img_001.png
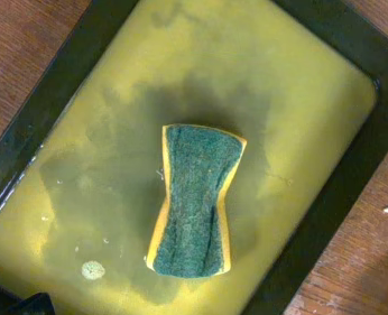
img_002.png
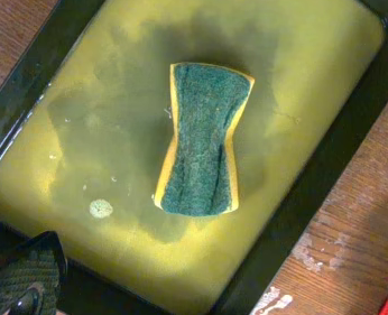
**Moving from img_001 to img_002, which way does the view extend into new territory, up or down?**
Down.

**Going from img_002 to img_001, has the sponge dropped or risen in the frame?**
Dropped.

